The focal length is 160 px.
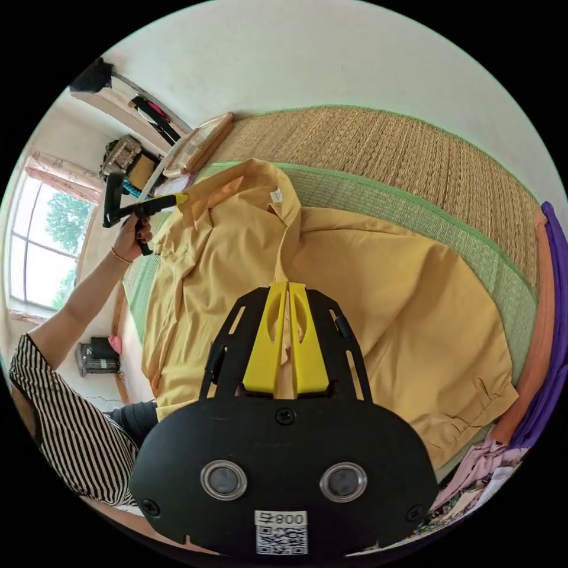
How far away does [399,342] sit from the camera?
203mm

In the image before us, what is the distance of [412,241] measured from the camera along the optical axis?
0.207m

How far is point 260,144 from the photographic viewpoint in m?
0.428

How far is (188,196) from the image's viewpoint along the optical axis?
369mm

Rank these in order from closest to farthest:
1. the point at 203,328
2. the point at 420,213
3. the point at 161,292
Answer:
1. the point at 420,213
2. the point at 203,328
3. the point at 161,292

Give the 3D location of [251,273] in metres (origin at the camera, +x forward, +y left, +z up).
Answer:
(0.336, 0.072, 0.030)

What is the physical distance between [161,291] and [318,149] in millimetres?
667

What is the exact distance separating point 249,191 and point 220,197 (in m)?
0.115

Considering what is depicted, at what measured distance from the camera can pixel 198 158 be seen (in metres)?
0.531

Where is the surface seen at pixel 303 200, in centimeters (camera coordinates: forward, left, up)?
(31.8, -3.8, 18.3)

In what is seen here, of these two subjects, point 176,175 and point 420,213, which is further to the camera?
point 176,175

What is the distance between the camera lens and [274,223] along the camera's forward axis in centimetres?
32.1

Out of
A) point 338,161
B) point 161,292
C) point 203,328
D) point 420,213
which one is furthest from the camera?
point 161,292

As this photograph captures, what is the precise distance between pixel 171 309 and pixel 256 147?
607mm

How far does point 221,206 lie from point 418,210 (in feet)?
1.557

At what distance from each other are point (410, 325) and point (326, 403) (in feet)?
0.747

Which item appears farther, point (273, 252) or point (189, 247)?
point (189, 247)

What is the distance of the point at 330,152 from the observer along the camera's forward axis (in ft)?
1.018

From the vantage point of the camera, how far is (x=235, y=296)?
0.347 metres

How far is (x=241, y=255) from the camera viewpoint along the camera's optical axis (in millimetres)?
358

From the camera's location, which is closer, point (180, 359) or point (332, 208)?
point (332, 208)

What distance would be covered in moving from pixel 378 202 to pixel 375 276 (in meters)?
0.142

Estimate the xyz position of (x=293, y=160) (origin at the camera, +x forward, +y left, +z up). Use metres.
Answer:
(0.355, -0.021, 0.331)
